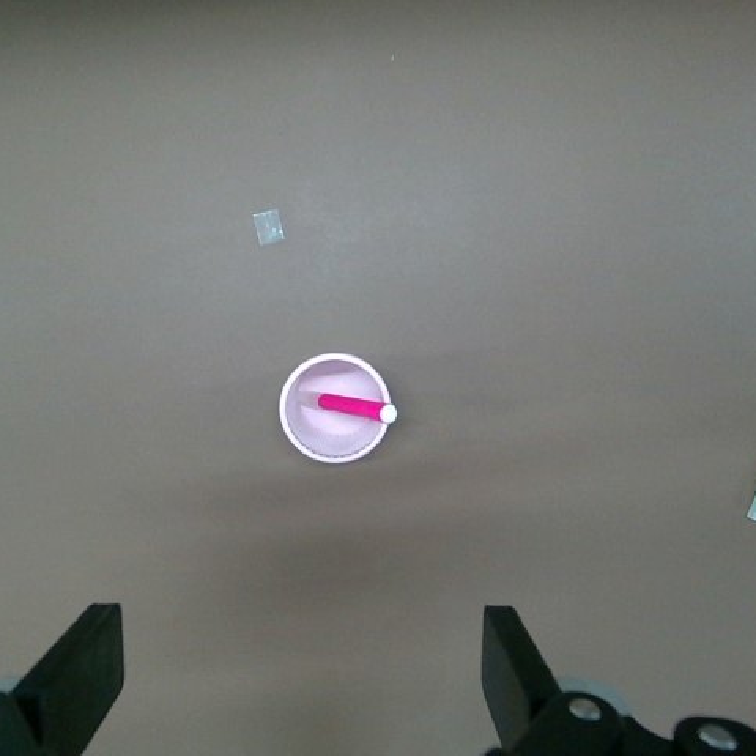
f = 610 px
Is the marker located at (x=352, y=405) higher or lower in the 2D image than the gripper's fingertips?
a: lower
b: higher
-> b
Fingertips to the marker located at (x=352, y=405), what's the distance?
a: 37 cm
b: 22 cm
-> a
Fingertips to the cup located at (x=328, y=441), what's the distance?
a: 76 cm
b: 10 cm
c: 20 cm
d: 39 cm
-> d
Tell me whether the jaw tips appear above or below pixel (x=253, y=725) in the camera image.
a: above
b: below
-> a
